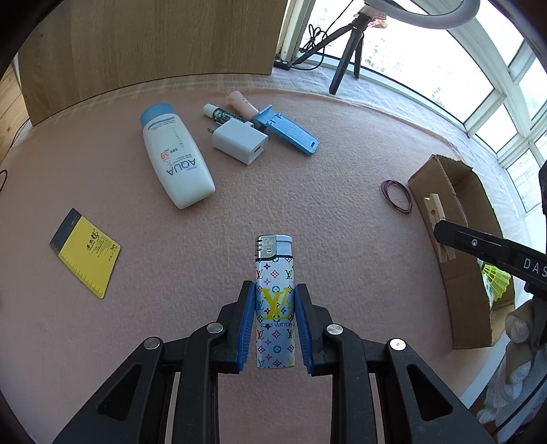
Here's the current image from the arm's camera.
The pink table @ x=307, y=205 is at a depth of 7.8 in.
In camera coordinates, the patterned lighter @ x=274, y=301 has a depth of 4.5 in.
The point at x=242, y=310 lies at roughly 3.6 in from the camera.
